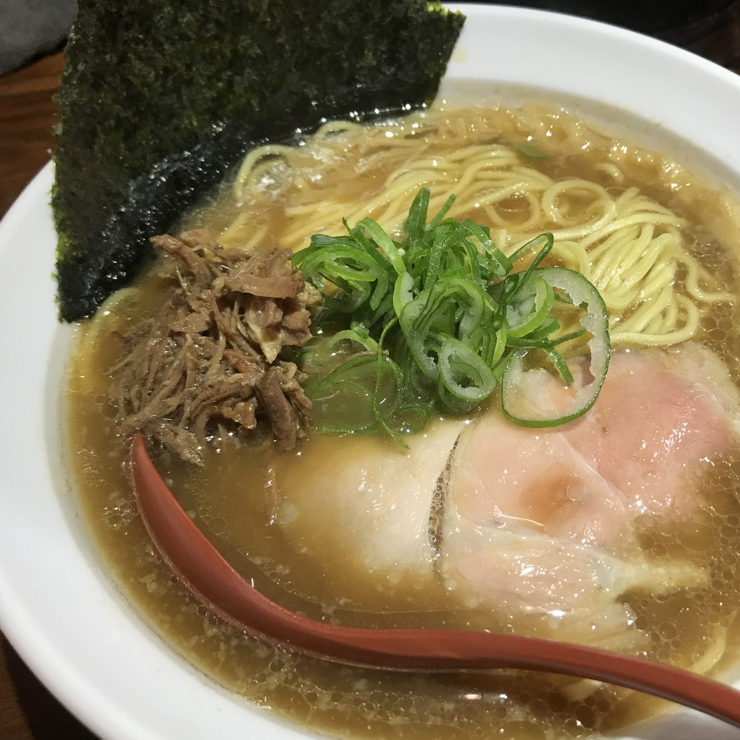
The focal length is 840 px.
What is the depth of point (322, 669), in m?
0.165
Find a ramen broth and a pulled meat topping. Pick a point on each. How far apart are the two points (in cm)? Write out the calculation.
Ramen broth: pixel (410, 597), depth ≈ 17.4 cm
Pulled meat topping: pixel (217, 350), depth ≈ 18.9 cm
Gap in the image plane ≈ 6.8 cm
Depth gap = 18.9 - 17.4 = 1.5 cm
Total distance = √(gap in the image plane² + depth gap²) = √(6.8² + 1.5²) = 7.0 cm
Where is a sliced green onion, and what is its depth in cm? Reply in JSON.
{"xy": [438, 325], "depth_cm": 18.8}
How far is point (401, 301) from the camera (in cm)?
18.8
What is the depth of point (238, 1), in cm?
22.2
